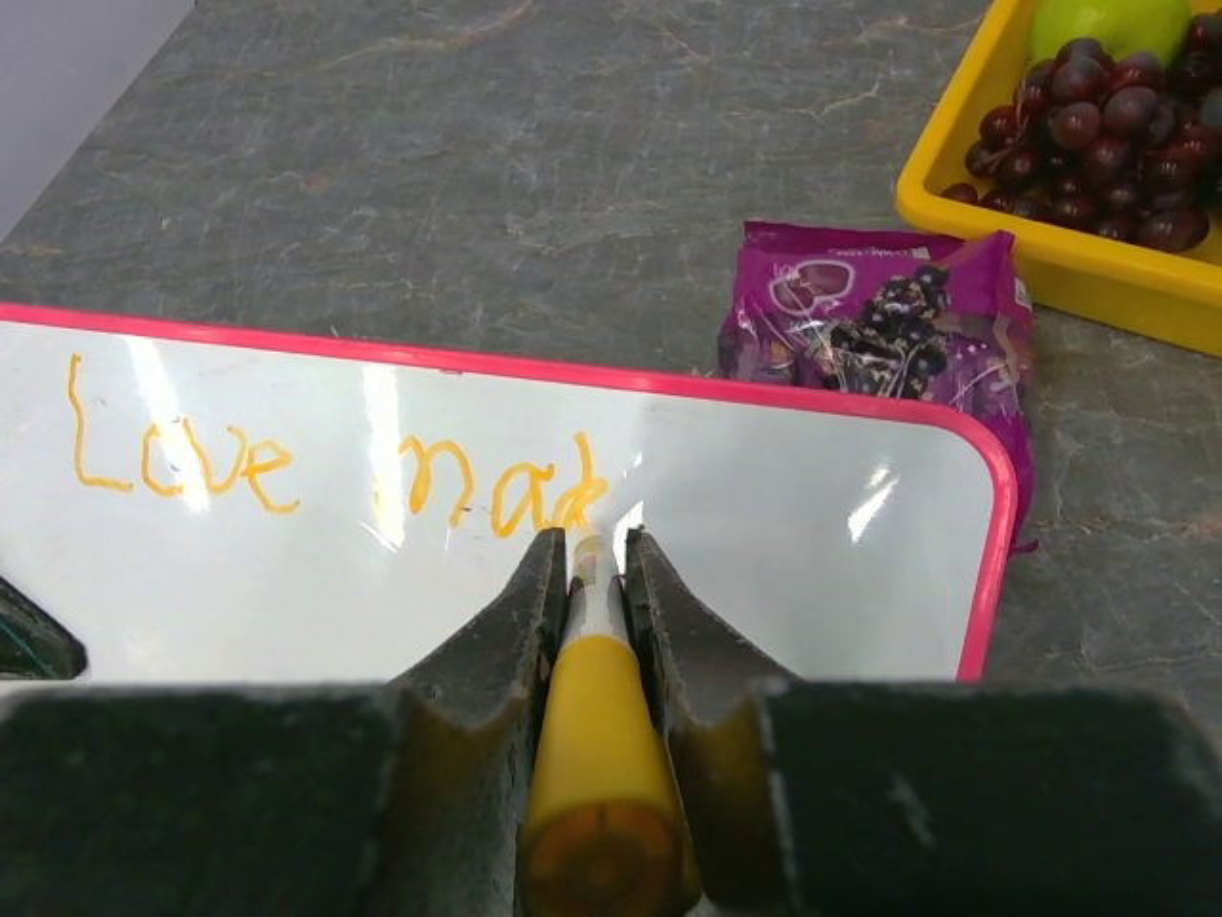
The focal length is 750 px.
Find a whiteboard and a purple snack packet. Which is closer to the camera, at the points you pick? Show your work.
Whiteboard: pixel (226, 514), depth ≈ 24.3 cm
Purple snack packet: pixel (842, 310), depth ≈ 33.2 cm
Depths: 24.3 < 33.2
Closer: whiteboard
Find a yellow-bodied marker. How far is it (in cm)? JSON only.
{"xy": [600, 845], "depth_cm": 6.5}
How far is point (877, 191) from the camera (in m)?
0.43
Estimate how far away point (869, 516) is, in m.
0.20
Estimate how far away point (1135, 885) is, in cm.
3.0
